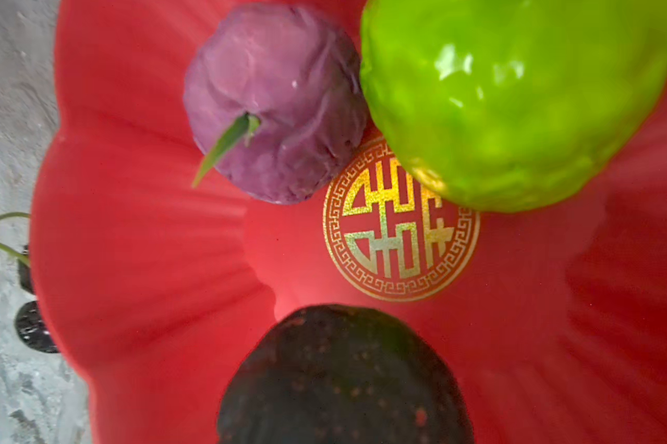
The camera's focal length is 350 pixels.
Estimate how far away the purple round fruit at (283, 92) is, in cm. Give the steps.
Actual span ≈ 5.3 cm
Endpoints: (221, 174), (337, 24)
Span in the image = √((337 - 221)² + (174 - 24)²) = 190 px
Distance = focal length · actual span / span in the image = 350 · 5.3 / 190 = 9.8 cm
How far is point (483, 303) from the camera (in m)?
0.125
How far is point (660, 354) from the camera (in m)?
0.097
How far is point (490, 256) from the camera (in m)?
0.124
